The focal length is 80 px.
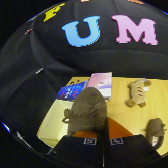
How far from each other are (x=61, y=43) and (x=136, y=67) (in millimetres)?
770

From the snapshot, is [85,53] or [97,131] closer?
[97,131]

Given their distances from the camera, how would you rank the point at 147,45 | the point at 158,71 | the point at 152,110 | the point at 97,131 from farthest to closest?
1. the point at 158,71
2. the point at 147,45
3. the point at 152,110
4. the point at 97,131

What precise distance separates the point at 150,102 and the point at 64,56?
2.952 ft

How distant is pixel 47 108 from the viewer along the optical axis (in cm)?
91.9

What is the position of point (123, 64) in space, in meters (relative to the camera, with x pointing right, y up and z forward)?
(0.335, 0.201, 0.586)

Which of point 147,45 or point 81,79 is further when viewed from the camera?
point 81,79

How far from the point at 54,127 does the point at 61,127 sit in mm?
62

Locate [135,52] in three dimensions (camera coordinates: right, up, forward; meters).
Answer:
(0.386, 0.305, 0.459)

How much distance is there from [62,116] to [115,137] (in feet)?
1.297

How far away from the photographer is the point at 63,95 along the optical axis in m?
0.567

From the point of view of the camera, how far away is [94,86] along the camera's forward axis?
0.483 m

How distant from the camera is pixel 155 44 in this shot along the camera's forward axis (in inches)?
12.44

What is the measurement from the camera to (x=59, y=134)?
0.363m

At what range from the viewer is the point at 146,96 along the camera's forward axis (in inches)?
14.46

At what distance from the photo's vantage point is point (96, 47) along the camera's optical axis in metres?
0.579

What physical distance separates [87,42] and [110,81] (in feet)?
1.396

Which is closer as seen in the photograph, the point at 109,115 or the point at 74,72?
the point at 109,115

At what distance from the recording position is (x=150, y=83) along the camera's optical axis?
1.178 ft

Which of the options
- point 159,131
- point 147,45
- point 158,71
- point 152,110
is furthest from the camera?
point 158,71

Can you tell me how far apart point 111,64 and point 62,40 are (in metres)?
0.575

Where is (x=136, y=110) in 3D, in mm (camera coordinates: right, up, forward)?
(287, -174, 329)

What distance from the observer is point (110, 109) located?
0.417 m
